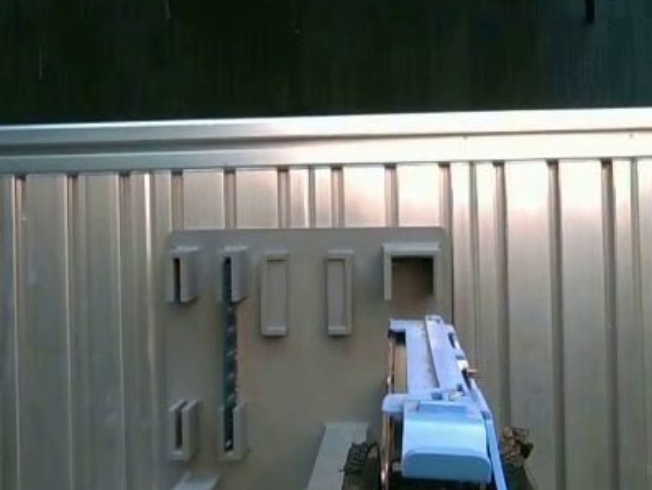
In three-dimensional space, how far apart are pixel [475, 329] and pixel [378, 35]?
93.5 centimeters.
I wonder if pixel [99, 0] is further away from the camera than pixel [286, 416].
Yes.
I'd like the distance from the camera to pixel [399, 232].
46.9 centimeters.
